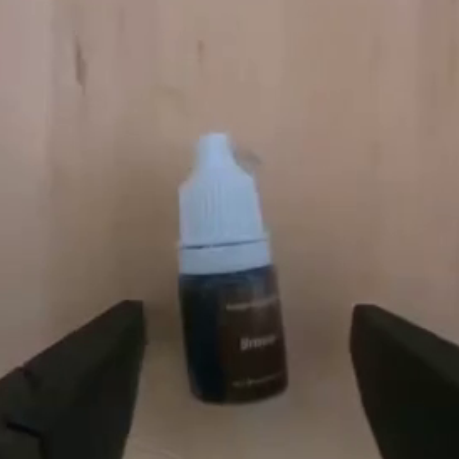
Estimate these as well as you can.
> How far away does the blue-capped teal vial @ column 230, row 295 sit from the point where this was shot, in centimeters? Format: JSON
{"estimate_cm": 9.4}
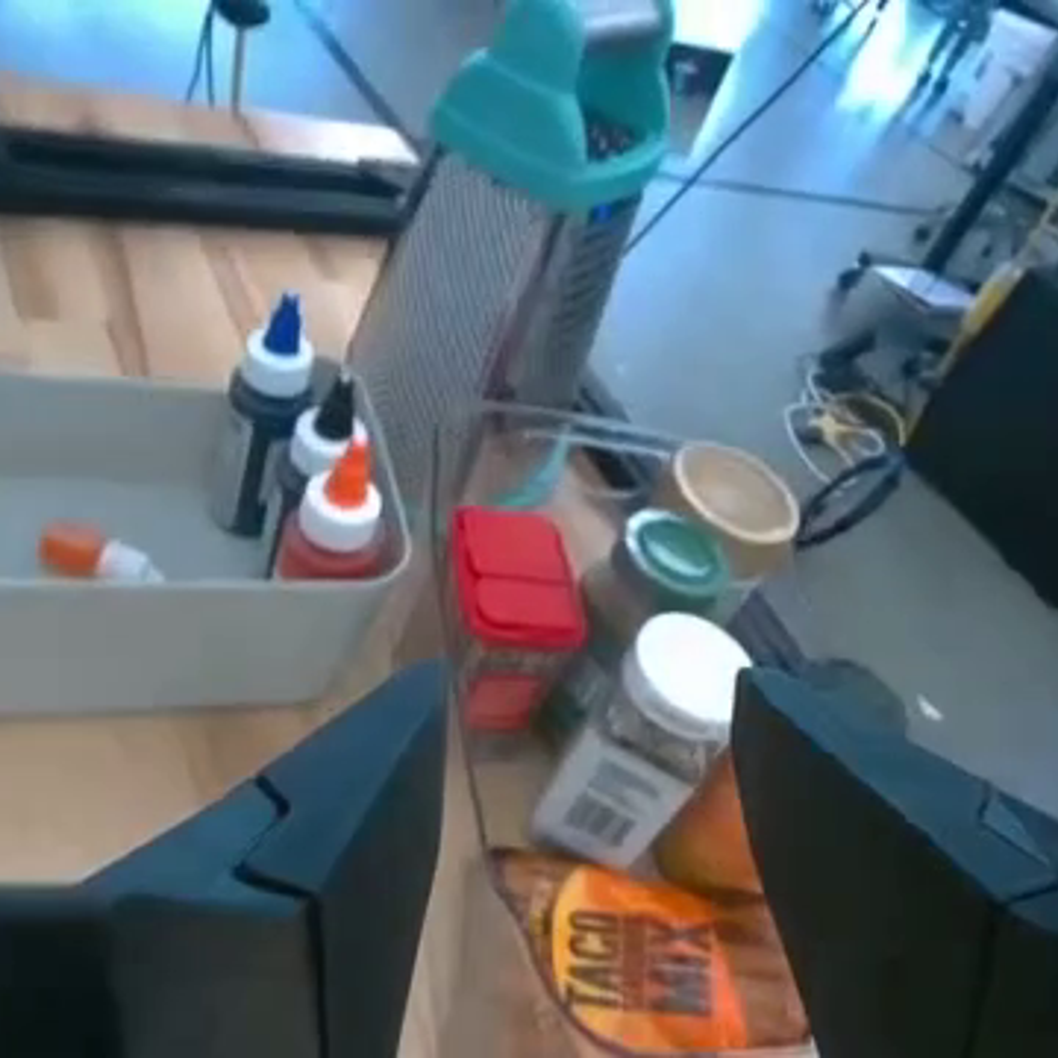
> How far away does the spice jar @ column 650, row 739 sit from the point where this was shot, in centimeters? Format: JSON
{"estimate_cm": 31.9}
